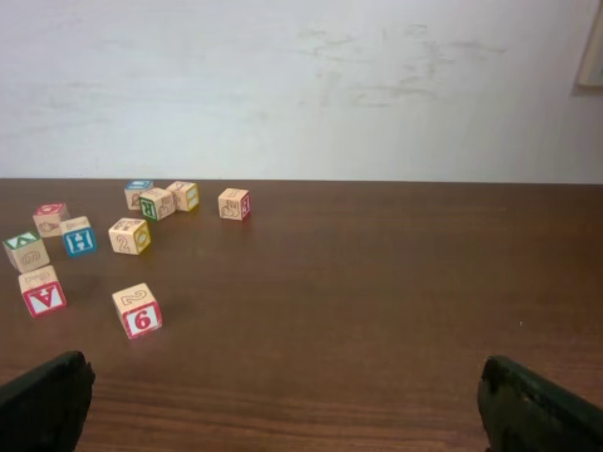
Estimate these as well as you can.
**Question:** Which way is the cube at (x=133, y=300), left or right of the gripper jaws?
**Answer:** Left, as far as I can tell.

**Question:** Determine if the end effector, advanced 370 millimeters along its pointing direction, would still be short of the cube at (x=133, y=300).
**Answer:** No.

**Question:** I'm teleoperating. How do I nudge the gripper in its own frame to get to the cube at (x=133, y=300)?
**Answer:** The gripper should go 126 millimeters to the left, 127 millimeters down and 209 millimeters forward.

